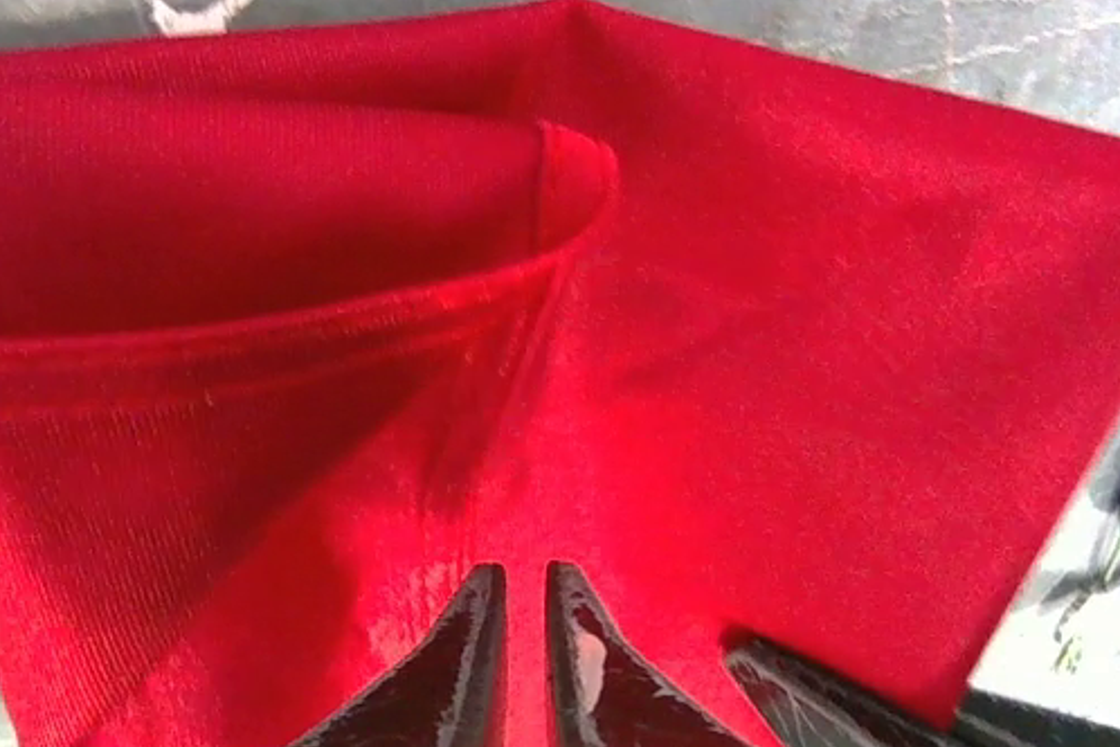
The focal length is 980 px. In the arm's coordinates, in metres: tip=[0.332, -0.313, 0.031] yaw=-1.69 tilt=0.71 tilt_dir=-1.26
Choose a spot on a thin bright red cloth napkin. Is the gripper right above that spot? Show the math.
Thin bright red cloth napkin: at (311, 316)
Spot straight below the gripper: (478, 543)
Offset right in the picture ≈ -0.025 m
Offset up in the picture ≈ 0.049 m
Picture right, in the arm's axes = (cos(yaw), sin(yaw)) = (cos(-1.69), sin(-1.69)) = (-0.119, -0.993)
Picture up, in the arm's axes = (-sin(yaw), cos(yaw)) = (0.993, -0.119)
Move = offset right · picture right + offset up · picture up = -0.025 · (-0.119, -0.993) + 0.049 · (0.993, -0.119) = (0.052, 0.019) m
Target = tip + move = (0.332, -0.313) + (0.052, 0.019) = (0.384, -0.294) m
Distance to move = √(0.052² + 0.019²) = 0.055 m
Lined up (within 0.02 m)? 0.055 ≥ 0.02, so no
